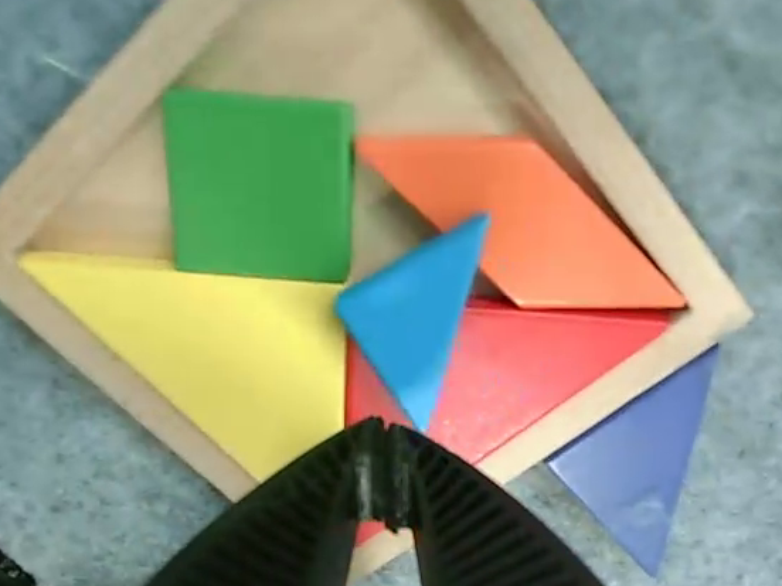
[INFO] far object the indigo triangle located at (639, 455) vs the tray located at (597, 136): The indigo triangle
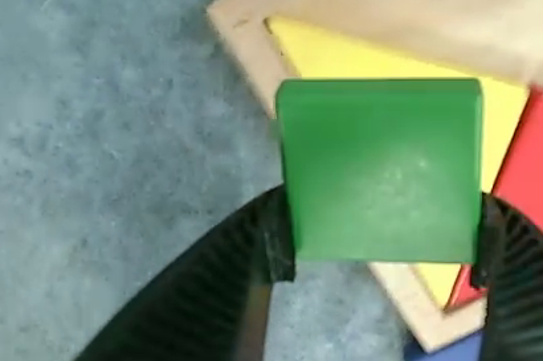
[INFO] far object the yellow triangle located at (333, 58) vs the green square located at (380, 167): The yellow triangle
